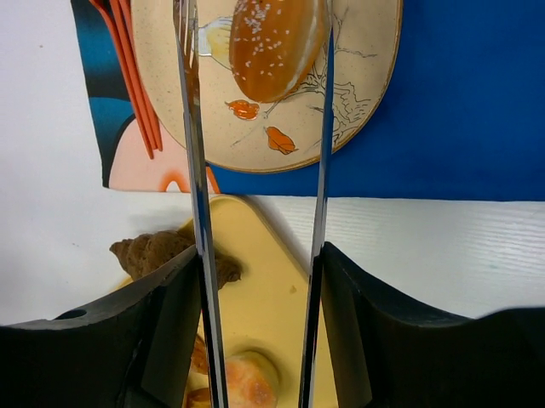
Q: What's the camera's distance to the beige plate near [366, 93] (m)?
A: 0.20 m
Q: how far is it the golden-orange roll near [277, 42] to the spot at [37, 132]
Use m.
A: 0.34 m
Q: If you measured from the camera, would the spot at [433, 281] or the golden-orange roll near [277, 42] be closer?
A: the golden-orange roll near [277, 42]
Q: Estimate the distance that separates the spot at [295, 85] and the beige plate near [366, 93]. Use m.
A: 0.04 m
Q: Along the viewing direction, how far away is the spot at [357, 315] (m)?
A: 0.08 m
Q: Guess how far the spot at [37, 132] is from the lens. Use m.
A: 0.38 m
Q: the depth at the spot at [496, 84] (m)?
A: 0.18 m
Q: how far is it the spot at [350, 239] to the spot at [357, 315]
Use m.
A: 0.17 m
